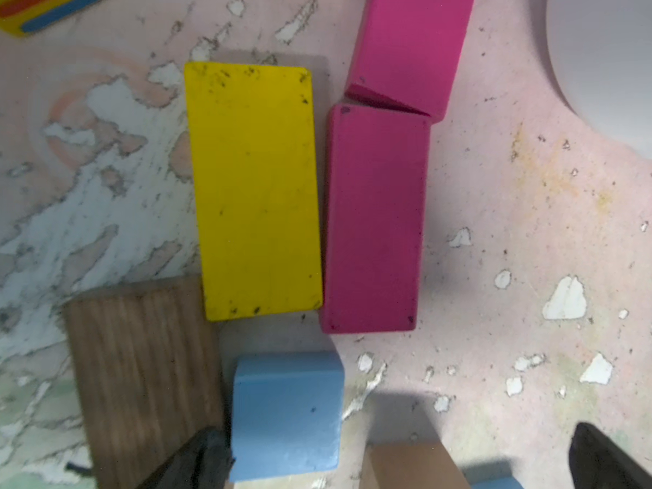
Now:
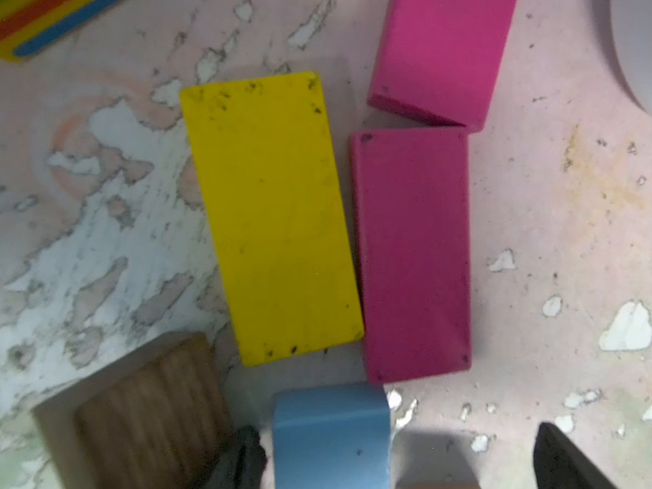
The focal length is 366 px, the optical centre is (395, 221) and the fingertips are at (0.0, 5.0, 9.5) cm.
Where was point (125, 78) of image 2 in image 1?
[124, 59]
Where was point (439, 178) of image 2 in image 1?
[406, 157]
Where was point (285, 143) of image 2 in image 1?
[274, 121]
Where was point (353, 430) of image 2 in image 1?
[308, 388]
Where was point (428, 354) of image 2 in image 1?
[378, 312]
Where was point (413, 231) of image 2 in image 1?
[382, 203]
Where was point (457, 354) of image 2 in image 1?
[405, 314]
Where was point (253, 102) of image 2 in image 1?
[249, 84]
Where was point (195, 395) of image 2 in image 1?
[173, 338]
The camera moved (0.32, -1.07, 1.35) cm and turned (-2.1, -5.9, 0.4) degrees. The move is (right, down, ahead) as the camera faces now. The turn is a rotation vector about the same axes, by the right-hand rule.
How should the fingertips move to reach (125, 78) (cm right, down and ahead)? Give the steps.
Match in image 1: (124, 59)
Lens distortion: small
Without the rotation = (124, 59) rotated by (2.1, 5.9, -0.4) degrees = (174, 56)
Parallax in x = 174 - 125 = 49 px
Pixels from centre = 174 - 395 = -221 px
Depth = (focal length * move right - pixels from centre * move ahead) / parallax = (366 * 0.32 - (-221) * 1.35) / 49 = (117.12 - (-298.35)) / 49 = 415.47 / 49 = 8.5 cm
Right of the camera ~ -6.2 cm
Down from the camera ~ -3.1 cm
From the fingertips = (right, down, depth) - fingertips = (-6.2, -3.1, 8.5) - (0.0, 5.0, 9.5) = (-6.2, -8.1, -1.0) cm
If I closed now, would that point be between the fingertips? no
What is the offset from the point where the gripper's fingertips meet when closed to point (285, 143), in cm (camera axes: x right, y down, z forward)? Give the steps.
Match in image 1: (274, 121)
Lens distortion: small
Without the rotation = (274, 121) rotated by (2.1, 5.9, -0.4) degrees = (313, 110)
Parallax in y = 110 - 143 = -33 px
Pixels from centre = 110 - 221 = -111 px
Depth = (focal length * move down - pixels from centre * move ahead) / parallax = (366 * (-1.07) - (-111) * 1.35) / (-33) = (-391.62 - (-149.85)) / (-33) = -241.77 / (-33) = 7.3 cm
Right of the camera = (x - centre x) * depth / focal length = (285 - 395) * 7.3 / 366 = -2.2 cm
Down from the camera = (y - centre y) * depth / focal length = (143 - 221) * 7.3 / 366 = -1.6 cm
From the fingertips = (right, down, depth) - fingertips = (-2.2, -1.6, 7.3) - (0.0, 5.0, 9.5) = (-2.2, -6.6, -2.2) cm
If I closed now, would that point be between the fingertips? no
